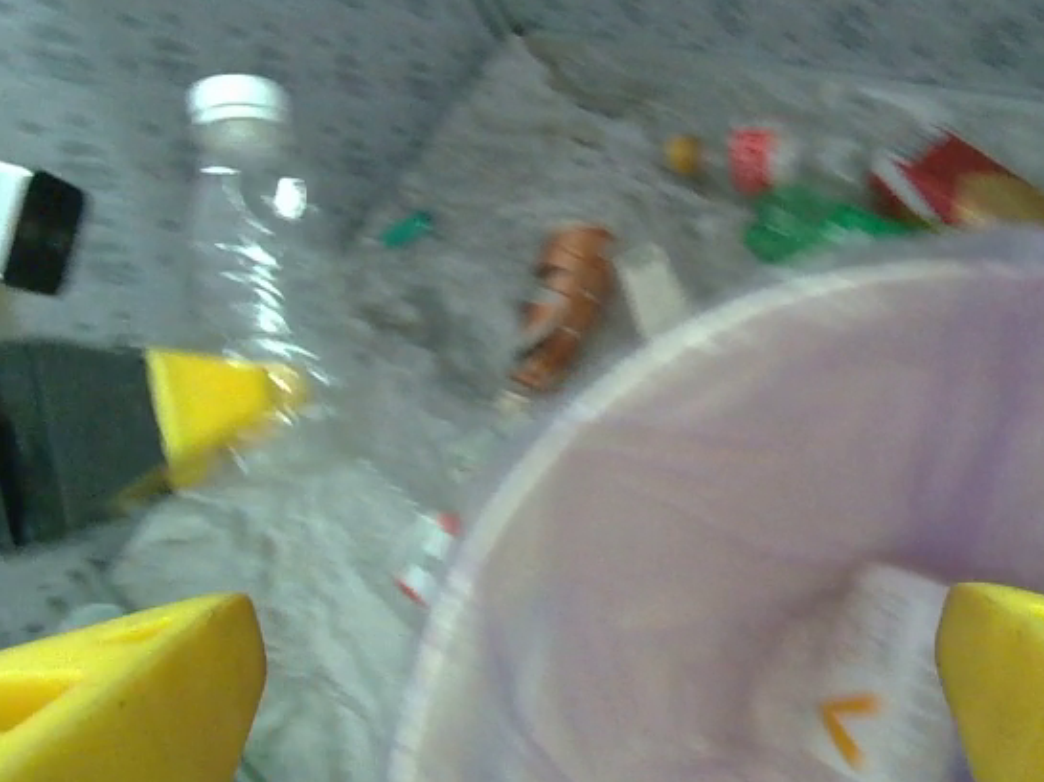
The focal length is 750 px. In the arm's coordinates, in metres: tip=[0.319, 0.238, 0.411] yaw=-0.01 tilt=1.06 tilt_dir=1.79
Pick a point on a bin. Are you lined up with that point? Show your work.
Bin: pixel (975, 407)
Going straight down, the gripper lands at: (870, 766)
Error right in the image: about 0.068 m
Error up in the image: about 0.089 m
Image right, in the arm's axes = (cos(yaw), sin(yaw)) = (cos(-0.01), sin(-0.01)) = (1.000, -0.010)
Image up, in the arm's axes = (-sin(yaw), cos(yaw)) = (0.010, 1.000)
Move = error right * image right + error up * image up = 0.068 * (1.000, -0.010) + 0.089 * (0.010, 1.000) = (0.069, 0.088) m
Goal = tip + move = (0.319, 0.238) + (0.069, 0.088) = (0.388, 0.326) m
Length of the move = sqrt(0.069^2 + 0.088^2) = 0.112 m
Lined up (within 0.02 m)? 0.112 >= 0.02, so no
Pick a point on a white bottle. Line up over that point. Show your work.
White bottle: pixel (269, 278)
Going straight down, the gripper lands at: (870, 766)
Error right in the image: about -0.155 m
Error up in the image: about 0.148 m
Image right, in the arm's axes = (cos(yaw), sin(yaw)) = (cos(-0.01), sin(-0.01)) = (1.000, -0.010)
Image up, in the arm's axes = (-sin(yaw), cos(yaw)) = (0.010, 1.000)
Move = error right * image right + error up * image up = -0.155 * (1.000, -0.010) + 0.148 * (0.010, 1.000) = (-0.154, 0.150) m
Goal = tip + move = (0.319, 0.238) + (-0.154, 0.150) = (0.165, 0.388) m
Length of the move = sqrt((-0.154)^2 + 0.150^2) = 0.215 m
Lined up to begin with (within 0.02 m)? 0.215 >= 0.02, so no
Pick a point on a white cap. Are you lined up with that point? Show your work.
White cap: pixel (226, 96)
Going straight down, the gripper lands at: (870, 766)
Error right in the image: about -0.165 m
Error up in the image: about 0.215 m
Image right, in the arm's axes = (cos(yaw), sin(yaw)) = (cos(-0.01), sin(-0.01)) = (1.000, -0.010)
Image up, in the arm's axes = (-sin(yaw), cos(yaw)) = (0.010, 1.000)
Move = error right * image right + error up * image up = -0.165 * (1.000, -0.010) + 0.215 * (0.010, 1.000) = (-0.163, 0.217) m
Goal = tip + move = (0.319, 0.238) + (-0.163, 0.217) = (0.156, 0.455) m
Length of the move = sqrt((-0.163)^2 + 0.217^2) = 0.271 m
Lined up (within 0.02 m)? 0.271 >= 0.02, so no
